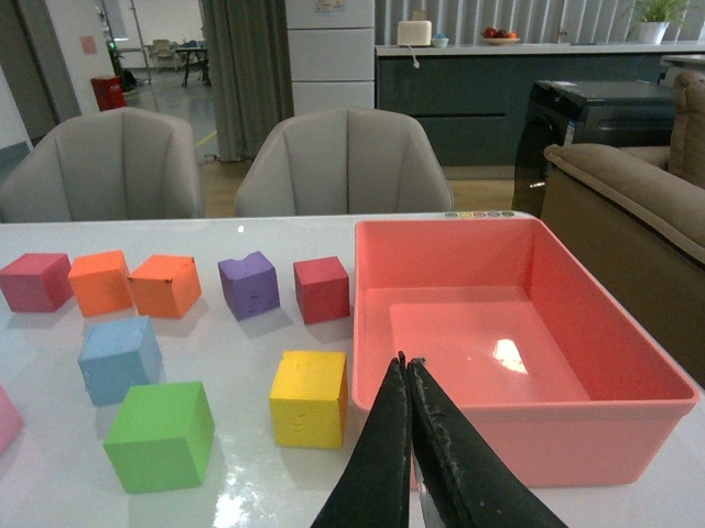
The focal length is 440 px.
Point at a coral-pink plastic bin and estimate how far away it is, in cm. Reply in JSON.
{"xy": [617, 363], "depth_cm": 39.9}
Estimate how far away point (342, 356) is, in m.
0.412
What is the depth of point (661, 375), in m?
0.343
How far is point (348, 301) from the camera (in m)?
0.561
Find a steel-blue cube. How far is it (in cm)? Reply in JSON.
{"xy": [119, 358], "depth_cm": 42.3}
